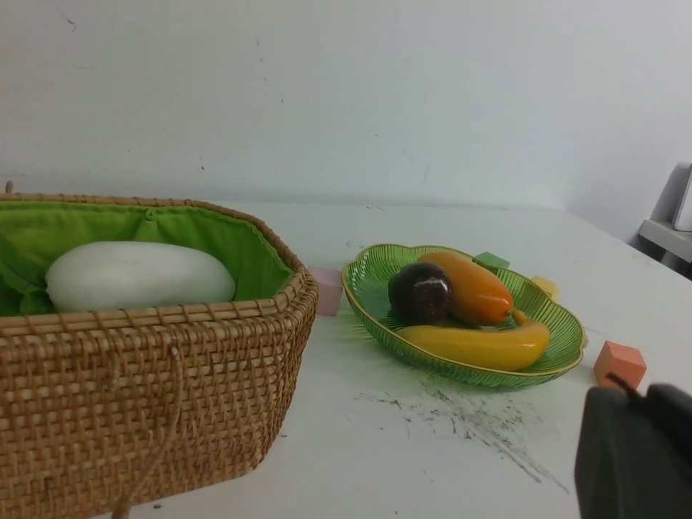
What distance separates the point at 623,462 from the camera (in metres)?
0.089

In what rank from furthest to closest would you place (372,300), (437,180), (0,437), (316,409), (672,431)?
(437,180)
(372,300)
(316,409)
(0,437)
(672,431)

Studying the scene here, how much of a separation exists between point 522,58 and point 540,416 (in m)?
0.620

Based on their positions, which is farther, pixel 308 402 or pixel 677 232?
pixel 677 232

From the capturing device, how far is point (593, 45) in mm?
1012

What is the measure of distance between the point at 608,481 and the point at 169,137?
31.08 inches

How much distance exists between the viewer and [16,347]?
31.7 cm

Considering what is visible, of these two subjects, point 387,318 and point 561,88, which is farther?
point 561,88

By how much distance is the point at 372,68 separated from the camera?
88.1cm

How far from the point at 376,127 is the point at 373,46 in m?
0.112

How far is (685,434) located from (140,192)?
0.812 metres

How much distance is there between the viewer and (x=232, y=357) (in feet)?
1.192

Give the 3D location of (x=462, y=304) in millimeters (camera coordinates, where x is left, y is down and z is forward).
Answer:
(-112, 43, 621)

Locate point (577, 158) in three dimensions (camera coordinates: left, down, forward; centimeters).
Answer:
(-40.8, -17.9, 113.0)

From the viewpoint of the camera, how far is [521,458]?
482 mm

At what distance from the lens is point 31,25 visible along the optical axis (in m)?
0.710

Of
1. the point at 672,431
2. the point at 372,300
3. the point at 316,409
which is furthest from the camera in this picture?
the point at 372,300

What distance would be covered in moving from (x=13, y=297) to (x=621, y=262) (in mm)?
822

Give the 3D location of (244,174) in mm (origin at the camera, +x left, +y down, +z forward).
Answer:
(135, -113, 878)

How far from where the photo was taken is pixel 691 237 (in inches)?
50.64

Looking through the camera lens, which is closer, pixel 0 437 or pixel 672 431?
pixel 672 431

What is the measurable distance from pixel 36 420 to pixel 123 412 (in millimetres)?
40

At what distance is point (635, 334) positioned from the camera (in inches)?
28.56
